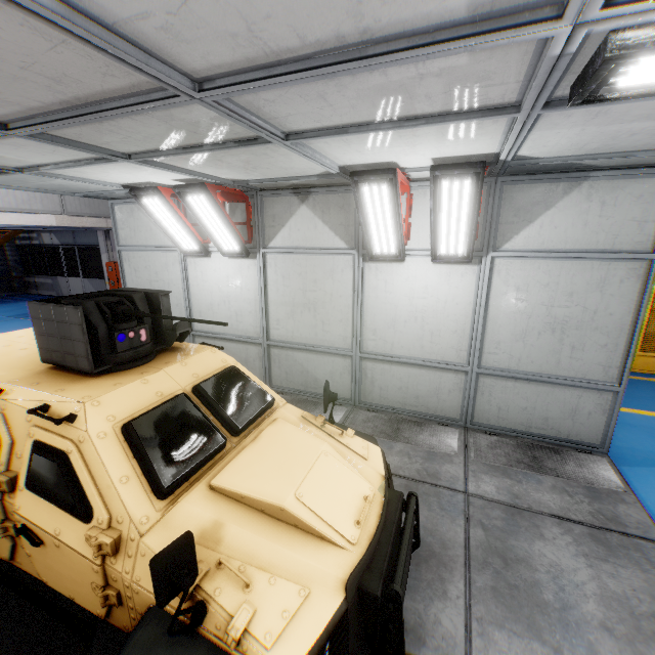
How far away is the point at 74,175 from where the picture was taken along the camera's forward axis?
4891 mm

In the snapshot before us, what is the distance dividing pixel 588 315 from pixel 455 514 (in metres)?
3.35

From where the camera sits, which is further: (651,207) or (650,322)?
(650,322)

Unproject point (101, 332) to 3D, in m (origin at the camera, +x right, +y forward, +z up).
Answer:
(-1.76, 2.56, -0.04)

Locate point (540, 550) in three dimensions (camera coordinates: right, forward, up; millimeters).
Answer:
(2233, 3428, -2330)

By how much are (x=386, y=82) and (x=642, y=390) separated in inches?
367

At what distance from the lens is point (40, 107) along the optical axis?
237cm

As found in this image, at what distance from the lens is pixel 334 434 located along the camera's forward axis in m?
3.10

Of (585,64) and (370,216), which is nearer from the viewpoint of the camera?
(585,64)

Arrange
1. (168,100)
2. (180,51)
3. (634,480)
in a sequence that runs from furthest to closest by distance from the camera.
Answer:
(634,480), (168,100), (180,51)

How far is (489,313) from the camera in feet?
16.9

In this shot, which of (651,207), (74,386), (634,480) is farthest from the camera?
(634,480)

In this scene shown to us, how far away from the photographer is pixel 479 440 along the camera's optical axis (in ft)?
17.4

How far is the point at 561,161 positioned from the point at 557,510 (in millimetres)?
4104

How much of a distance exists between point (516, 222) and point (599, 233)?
1.02 meters

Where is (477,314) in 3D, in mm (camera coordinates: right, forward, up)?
(2368, 5172, 202)

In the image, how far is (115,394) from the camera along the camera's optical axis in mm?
2322

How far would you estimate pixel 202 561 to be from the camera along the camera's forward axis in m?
1.82

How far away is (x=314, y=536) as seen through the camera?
206 centimetres

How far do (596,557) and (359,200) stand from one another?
4898mm

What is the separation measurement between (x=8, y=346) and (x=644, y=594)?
651 cm

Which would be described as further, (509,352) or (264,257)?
(264,257)

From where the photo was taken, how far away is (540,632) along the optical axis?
2.71m
